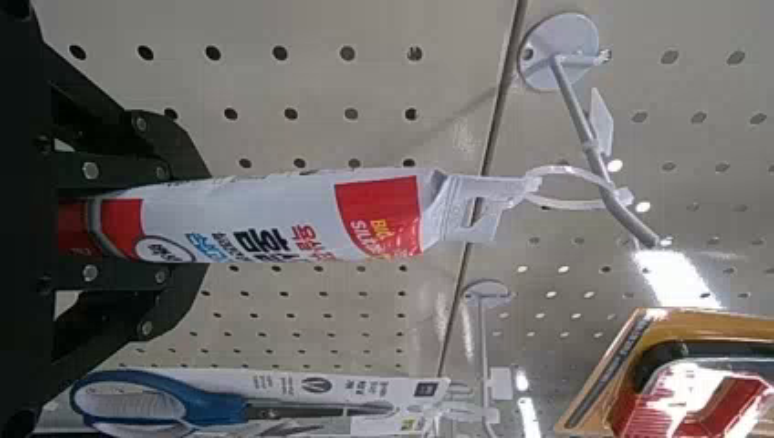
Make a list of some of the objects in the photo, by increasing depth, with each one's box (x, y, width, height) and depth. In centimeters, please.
white pegboard hook: [518, 13, 141, 235], 16.7 cm
red tool in packaging: [555, 308, 219, 130], 20.3 cm

